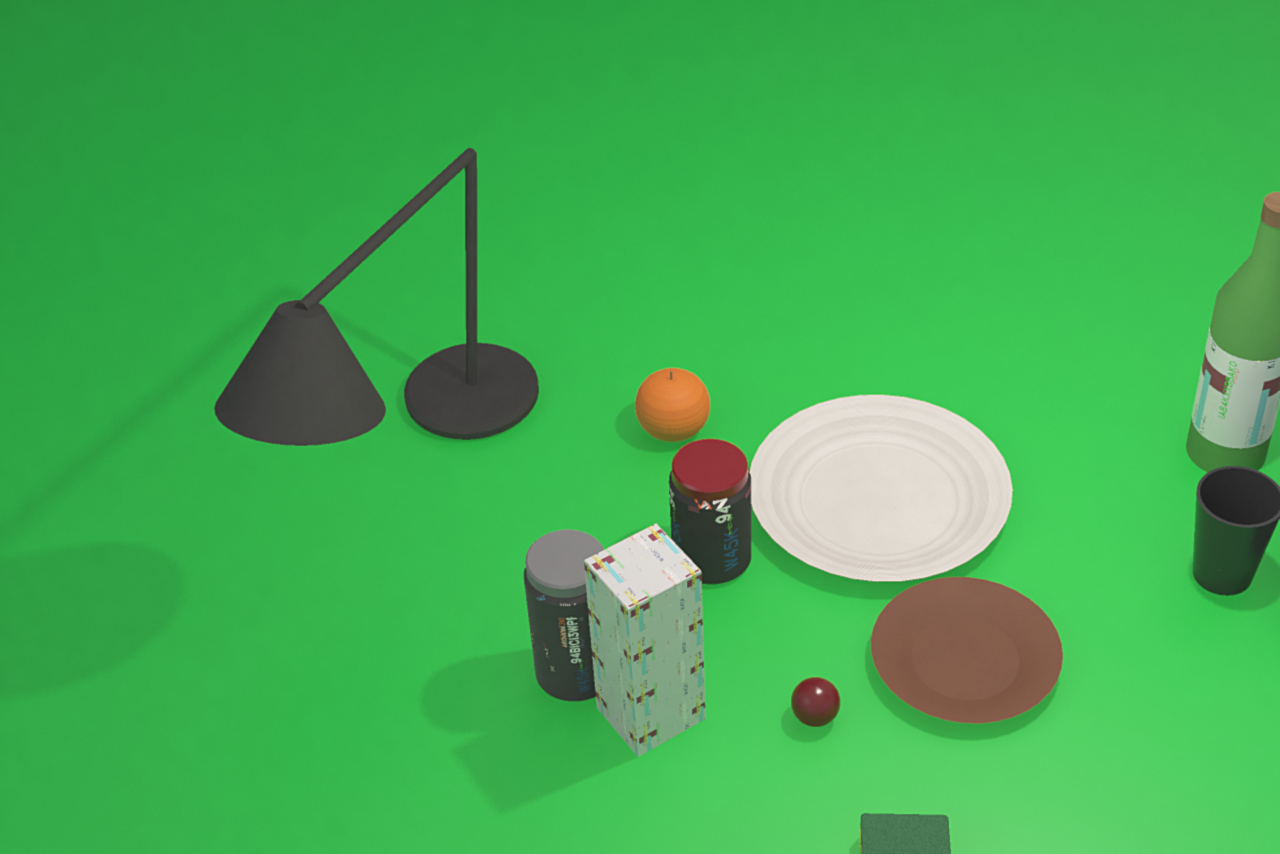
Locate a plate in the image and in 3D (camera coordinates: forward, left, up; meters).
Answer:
[880, 488], at (1.913, -0.231, -0.059)

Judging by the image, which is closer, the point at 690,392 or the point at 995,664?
the point at 995,664

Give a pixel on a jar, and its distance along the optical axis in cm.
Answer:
(712,508), 176.1 cm

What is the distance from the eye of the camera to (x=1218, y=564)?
1772 millimetres

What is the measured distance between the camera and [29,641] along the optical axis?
1.822m

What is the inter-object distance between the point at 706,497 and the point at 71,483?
657 millimetres

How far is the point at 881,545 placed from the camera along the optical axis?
1.859m

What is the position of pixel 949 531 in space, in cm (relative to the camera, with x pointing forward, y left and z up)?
(186.5, -29.0, -9.8)

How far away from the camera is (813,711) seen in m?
1.686

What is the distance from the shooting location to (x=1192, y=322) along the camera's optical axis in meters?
2.074

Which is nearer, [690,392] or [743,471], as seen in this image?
[743,471]

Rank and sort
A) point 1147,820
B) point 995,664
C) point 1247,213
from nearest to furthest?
point 1147,820
point 995,664
point 1247,213

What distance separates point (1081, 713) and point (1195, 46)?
1.067 meters

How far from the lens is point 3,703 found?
5.808 feet

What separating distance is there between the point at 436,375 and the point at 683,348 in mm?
259

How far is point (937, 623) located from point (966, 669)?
0.188 feet

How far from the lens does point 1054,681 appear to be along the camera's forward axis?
1.716 metres

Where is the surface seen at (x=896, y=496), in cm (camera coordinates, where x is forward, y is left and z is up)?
(190.4, -24.5, -6.6)

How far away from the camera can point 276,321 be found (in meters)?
1.624
